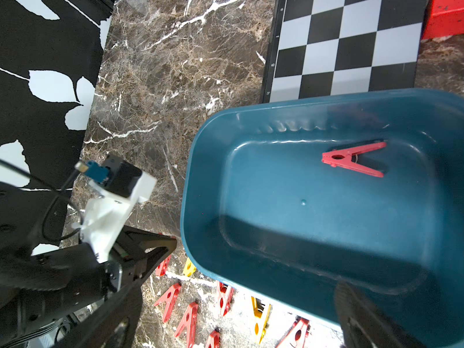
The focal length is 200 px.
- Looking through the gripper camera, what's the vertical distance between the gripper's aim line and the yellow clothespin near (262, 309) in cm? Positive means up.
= -14.6
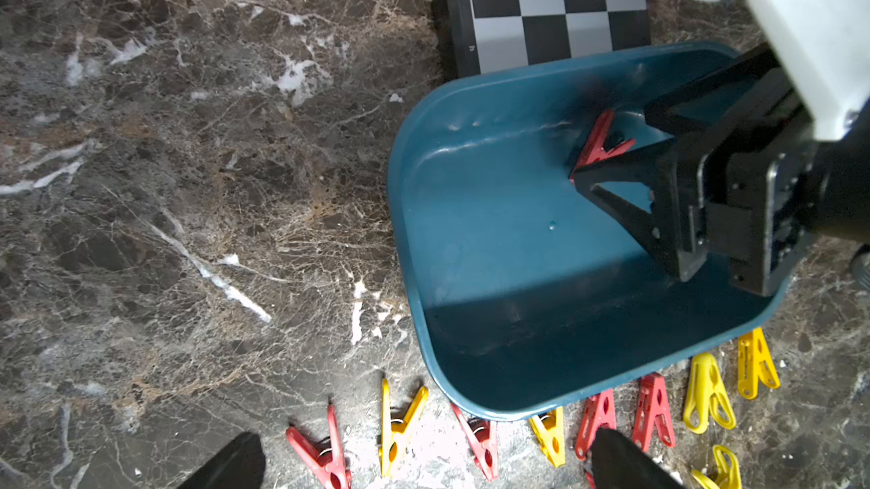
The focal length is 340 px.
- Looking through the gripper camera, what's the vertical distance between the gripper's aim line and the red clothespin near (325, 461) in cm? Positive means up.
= -11.5
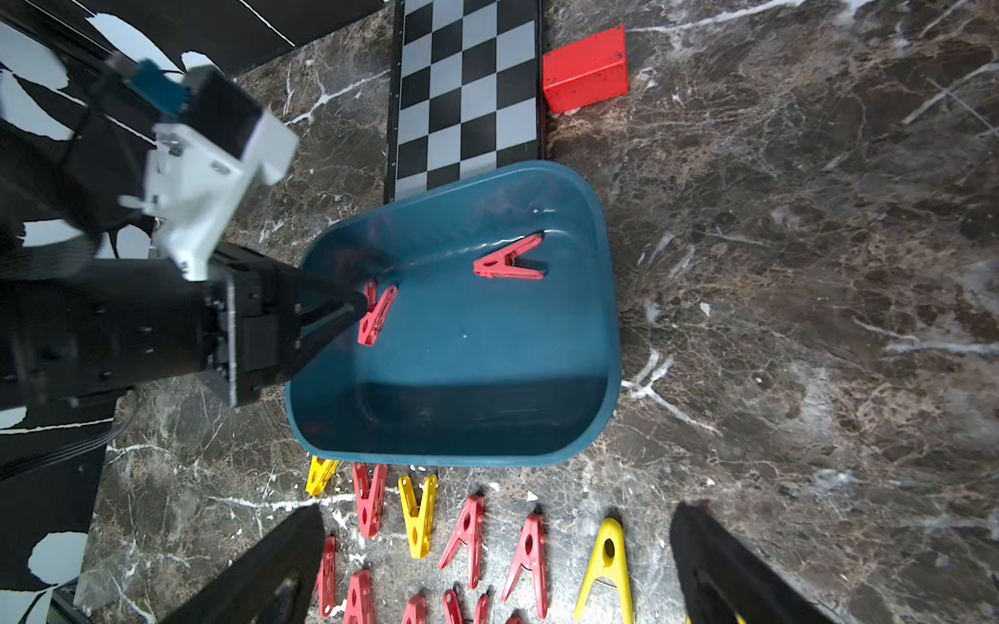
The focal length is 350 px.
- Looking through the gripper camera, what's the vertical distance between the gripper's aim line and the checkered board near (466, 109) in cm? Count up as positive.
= 10.4
